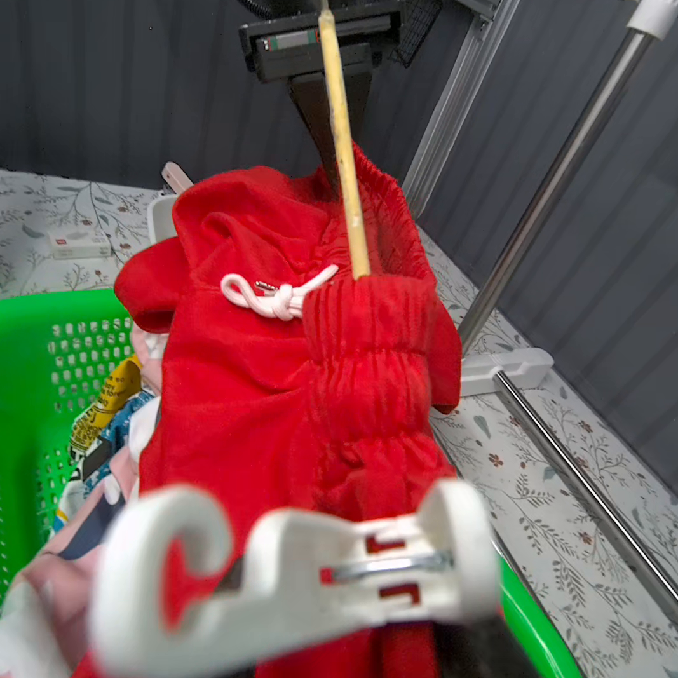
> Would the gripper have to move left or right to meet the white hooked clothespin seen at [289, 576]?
It's left for the white hooked clothespin seen at [289, 576].
